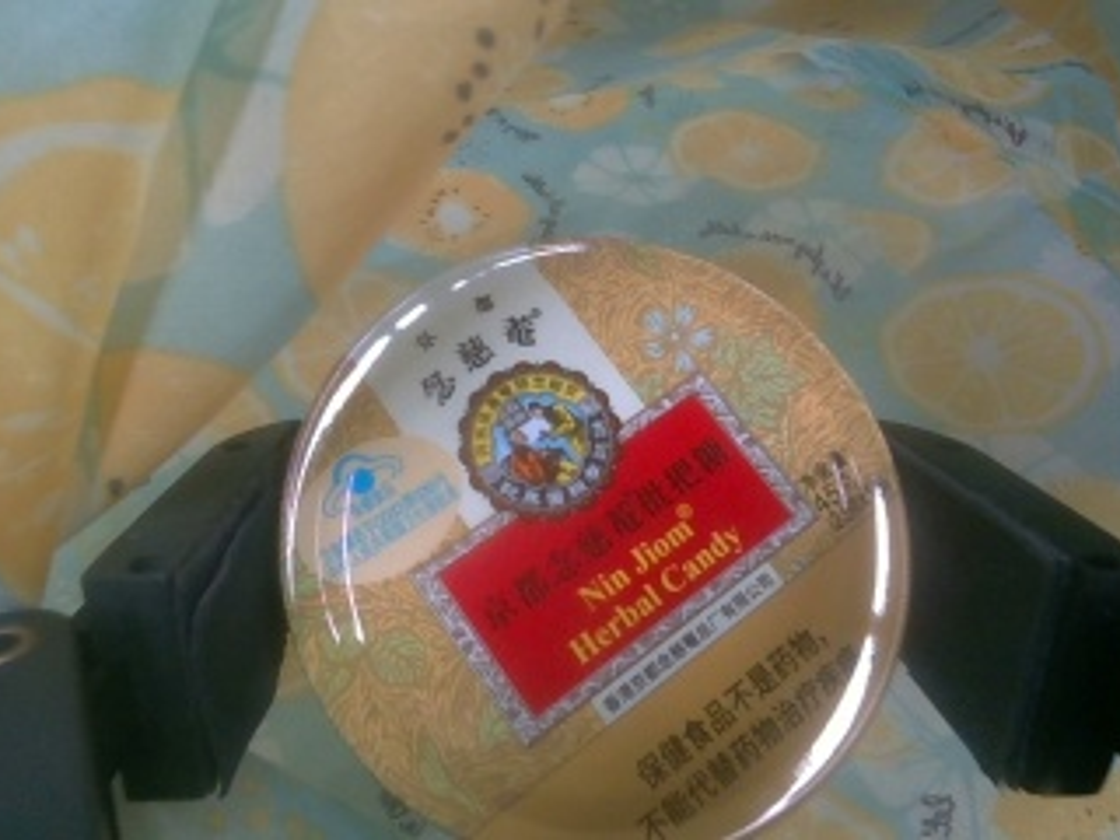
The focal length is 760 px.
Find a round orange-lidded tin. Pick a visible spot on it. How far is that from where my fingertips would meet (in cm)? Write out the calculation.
Where the fingertips would meet: pixel (572, 470), depth ≈ 11.4 cm
Round orange-lidded tin: pixel (596, 551), depth ≈ 7.1 cm
Ahead = object depth − fingertip depth = 7.1 − 11.4 = -4.3 cm
Right of the fingertips ≈ -0.1 cm
Down from the fingertips ≈ 0.5 cm
Total distance = √(ahead² + right² + down²) = √((-4.3)² + (-0.1)² + 0.5²) = 4.3 cm
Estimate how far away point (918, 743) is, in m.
0.160
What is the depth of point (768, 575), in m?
0.071
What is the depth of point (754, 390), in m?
0.076
